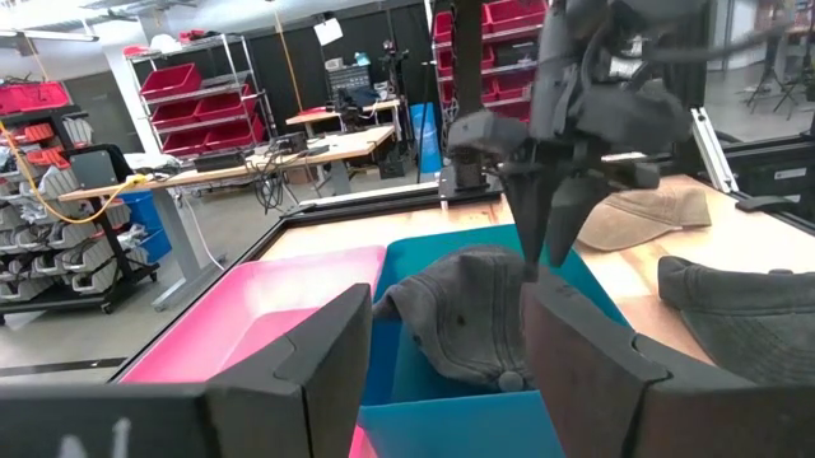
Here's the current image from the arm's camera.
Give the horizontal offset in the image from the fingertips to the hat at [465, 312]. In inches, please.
The side-to-side move that centers the gripper on the hat at [465, 312] is 1.4 inches right.
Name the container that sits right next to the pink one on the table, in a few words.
A teal bin
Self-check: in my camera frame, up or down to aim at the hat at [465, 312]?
Seen from the hand camera, aiming at the hat at [465, 312] calls for a shift down.
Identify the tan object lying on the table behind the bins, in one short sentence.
It is a baseball cap.
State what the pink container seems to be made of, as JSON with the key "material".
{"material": "plastic"}
